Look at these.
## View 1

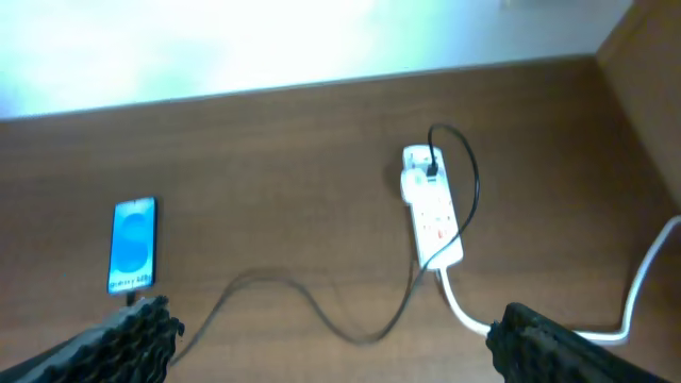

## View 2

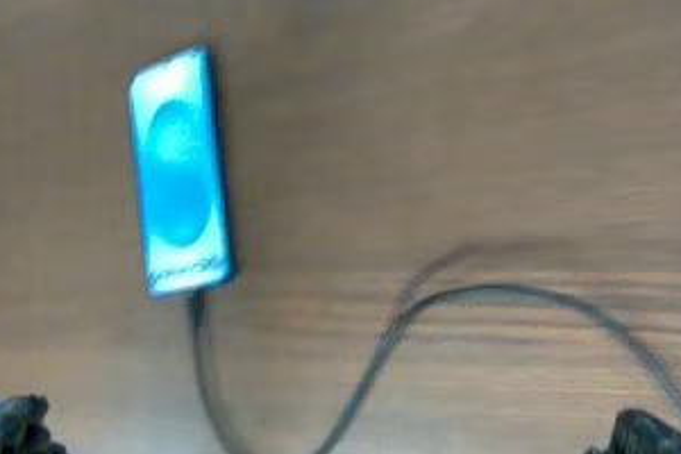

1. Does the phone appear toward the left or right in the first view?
Left.
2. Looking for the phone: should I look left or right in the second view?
Left.
